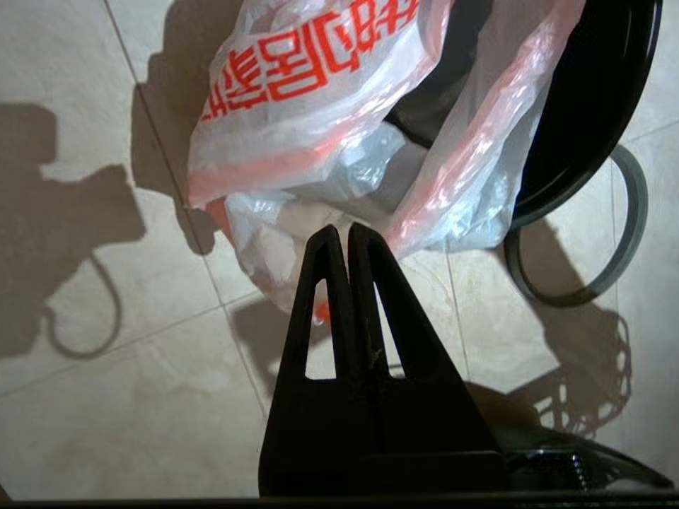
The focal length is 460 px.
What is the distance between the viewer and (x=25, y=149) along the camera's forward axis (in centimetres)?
41.8

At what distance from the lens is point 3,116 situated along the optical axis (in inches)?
15.87

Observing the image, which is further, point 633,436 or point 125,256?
point 633,436

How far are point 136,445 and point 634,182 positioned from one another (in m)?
0.817

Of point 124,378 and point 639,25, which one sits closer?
point 639,25

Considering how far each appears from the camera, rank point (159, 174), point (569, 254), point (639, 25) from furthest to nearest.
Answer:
point (569, 254), point (159, 174), point (639, 25)

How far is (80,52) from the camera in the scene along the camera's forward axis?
16.28 inches

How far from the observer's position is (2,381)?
18.37 inches

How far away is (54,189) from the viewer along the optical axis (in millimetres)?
438

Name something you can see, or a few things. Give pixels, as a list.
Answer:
- bag (303, 78)

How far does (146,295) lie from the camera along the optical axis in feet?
1.653

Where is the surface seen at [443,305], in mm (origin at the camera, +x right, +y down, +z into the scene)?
(146, 73, 670)

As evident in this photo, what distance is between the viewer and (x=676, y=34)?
71.3cm

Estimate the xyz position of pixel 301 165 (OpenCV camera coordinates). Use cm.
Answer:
(-2.0, -4.6, 23.8)

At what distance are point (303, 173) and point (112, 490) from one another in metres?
0.528

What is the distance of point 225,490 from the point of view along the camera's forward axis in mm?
611

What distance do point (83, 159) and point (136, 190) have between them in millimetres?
58

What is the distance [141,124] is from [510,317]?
58.5 centimetres
